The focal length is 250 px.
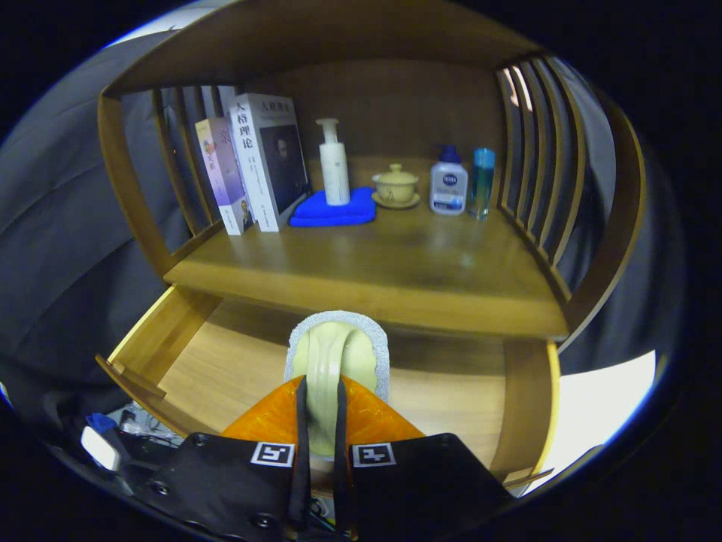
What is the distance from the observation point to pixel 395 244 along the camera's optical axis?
0.327 meters

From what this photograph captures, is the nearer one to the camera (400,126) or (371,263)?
(371,263)

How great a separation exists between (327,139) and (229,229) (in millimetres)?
242

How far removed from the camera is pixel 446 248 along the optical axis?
1.037 feet

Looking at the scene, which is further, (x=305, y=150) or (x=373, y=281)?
(x=305, y=150)

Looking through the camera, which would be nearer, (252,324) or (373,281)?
(373,281)

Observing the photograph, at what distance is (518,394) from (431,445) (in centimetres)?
23.6

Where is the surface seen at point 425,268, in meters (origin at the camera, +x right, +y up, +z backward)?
(0.075, 0.004, -0.281)

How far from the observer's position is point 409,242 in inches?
13.10

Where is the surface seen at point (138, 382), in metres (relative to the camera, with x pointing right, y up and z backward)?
(-0.297, -0.175, -0.195)

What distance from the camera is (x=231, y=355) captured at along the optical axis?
306 mm

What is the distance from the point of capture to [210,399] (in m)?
0.243

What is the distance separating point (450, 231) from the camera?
13.94 inches

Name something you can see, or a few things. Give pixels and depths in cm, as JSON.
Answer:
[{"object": "wooden cabinet", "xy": [359, 278], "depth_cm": 27.0}, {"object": "open drawer", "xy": [242, 360], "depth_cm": 30.1}, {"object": "lidded teacup", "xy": [395, 186], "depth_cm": 38.3}, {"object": "folded blue cloth", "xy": [333, 211], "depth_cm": 37.4}, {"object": "pump bottle", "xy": [334, 162], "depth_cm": 36.7}]

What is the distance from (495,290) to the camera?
0.243 metres

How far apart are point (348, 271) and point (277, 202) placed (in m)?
0.185

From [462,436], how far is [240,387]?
0.956 ft

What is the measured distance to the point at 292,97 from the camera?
36.6 cm
